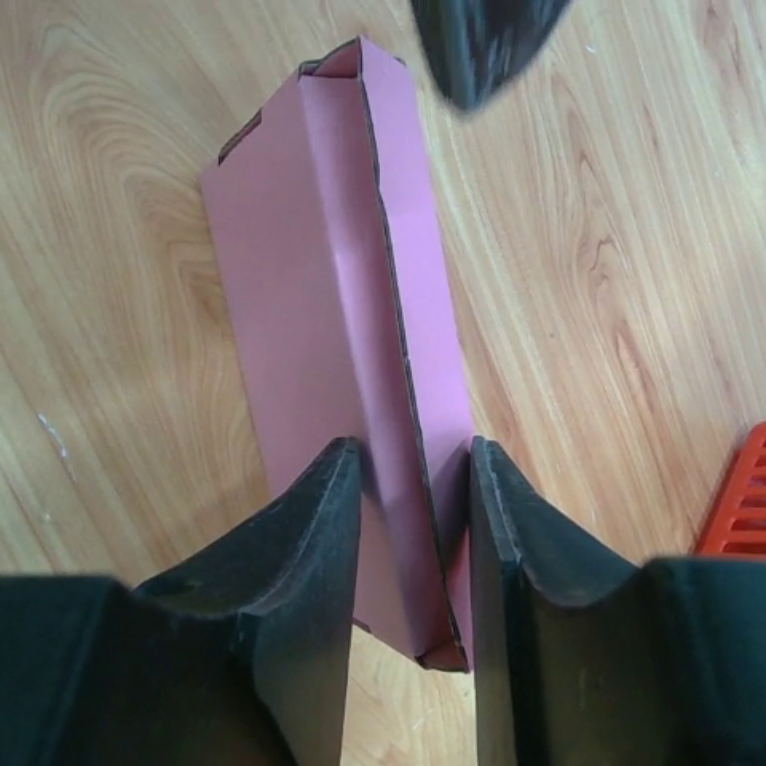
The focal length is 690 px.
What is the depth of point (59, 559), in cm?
17.2
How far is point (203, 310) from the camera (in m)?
0.200
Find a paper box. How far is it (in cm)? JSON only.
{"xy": [319, 198], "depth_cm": 13.7}
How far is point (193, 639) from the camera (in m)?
0.045
